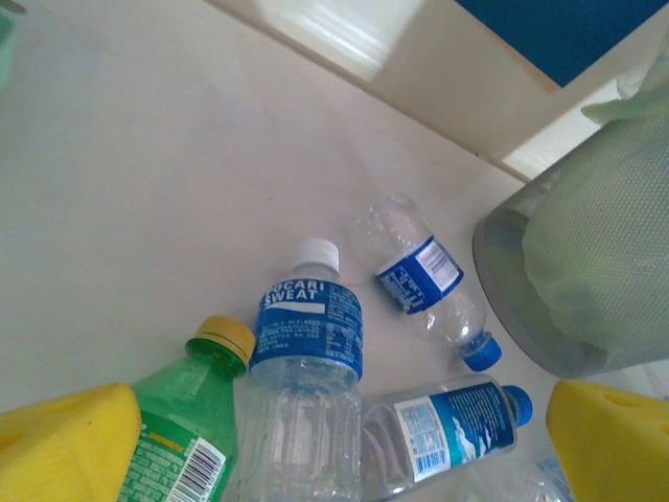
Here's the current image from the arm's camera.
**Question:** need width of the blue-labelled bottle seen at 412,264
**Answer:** 0.05 m

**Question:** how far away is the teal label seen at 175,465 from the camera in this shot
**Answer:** 0.15 m

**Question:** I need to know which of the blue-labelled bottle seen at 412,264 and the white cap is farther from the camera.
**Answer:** the blue-labelled bottle

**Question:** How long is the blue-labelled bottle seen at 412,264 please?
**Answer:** 0.16 m

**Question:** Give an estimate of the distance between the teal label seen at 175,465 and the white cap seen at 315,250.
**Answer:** 0.15 m

